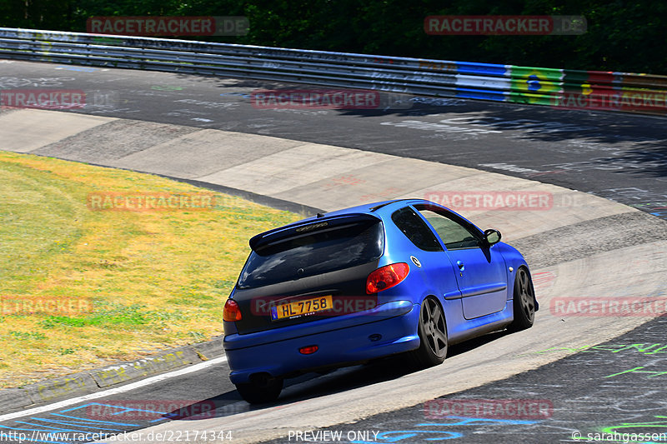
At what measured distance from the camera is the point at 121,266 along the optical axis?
2523 centimetres

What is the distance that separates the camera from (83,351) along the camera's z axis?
59.2 ft

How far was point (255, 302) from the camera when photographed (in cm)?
1407

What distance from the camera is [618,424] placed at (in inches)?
396

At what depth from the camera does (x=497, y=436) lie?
397 inches

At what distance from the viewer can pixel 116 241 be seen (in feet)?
91.6

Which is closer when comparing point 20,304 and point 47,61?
point 20,304

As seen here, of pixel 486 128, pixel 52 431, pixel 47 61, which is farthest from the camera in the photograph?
pixel 47 61

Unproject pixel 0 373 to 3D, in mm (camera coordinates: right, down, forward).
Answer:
(-3144, 1432, 16312)

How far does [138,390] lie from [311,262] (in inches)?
107

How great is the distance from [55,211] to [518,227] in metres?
8.47

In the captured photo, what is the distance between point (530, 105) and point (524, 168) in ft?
49.1

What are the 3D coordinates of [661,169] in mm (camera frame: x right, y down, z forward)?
(6443, -1032, 33937)

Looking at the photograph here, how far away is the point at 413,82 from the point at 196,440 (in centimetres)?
4438

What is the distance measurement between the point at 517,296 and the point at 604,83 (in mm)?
31171

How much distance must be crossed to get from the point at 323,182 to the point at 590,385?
2504cm

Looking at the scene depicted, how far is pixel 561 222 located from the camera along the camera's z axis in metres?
28.7

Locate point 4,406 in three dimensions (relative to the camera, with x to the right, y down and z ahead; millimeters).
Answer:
(-2860, 1609, 15023)

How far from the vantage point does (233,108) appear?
51.9 m

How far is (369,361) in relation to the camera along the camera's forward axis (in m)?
13.7

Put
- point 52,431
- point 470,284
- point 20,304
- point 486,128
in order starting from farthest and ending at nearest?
point 486,128, point 20,304, point 470,284, point 52,431

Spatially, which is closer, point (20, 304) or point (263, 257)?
point (263, 257)

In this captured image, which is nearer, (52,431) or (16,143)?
(52,431)
